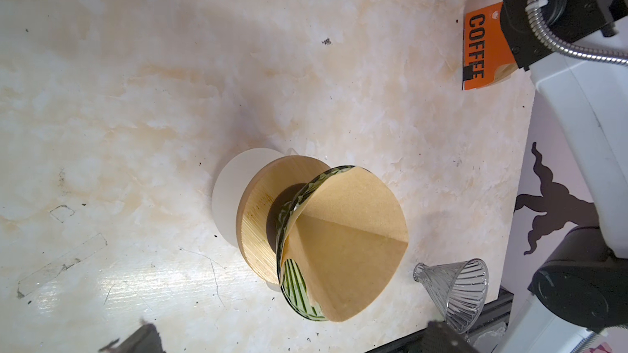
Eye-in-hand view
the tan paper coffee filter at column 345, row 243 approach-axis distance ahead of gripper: 111mm.
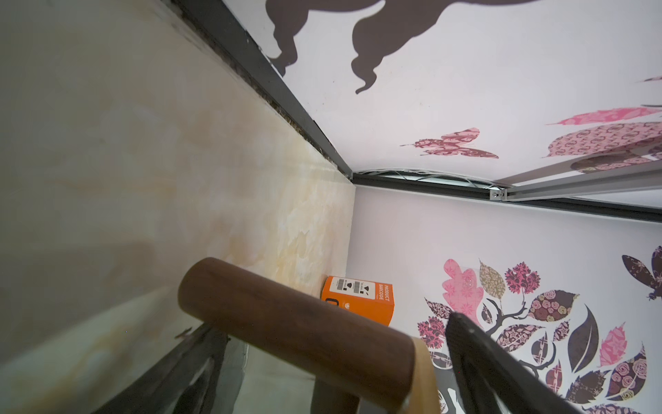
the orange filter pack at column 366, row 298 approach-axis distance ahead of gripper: 201mm.
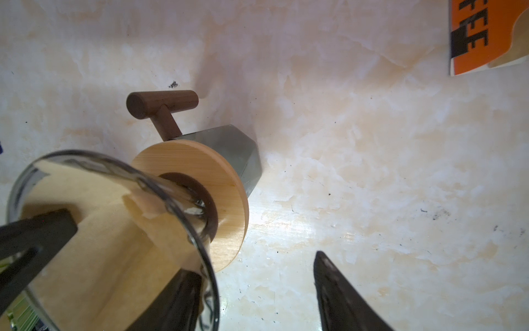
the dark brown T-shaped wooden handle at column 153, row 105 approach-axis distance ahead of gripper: 91mm.
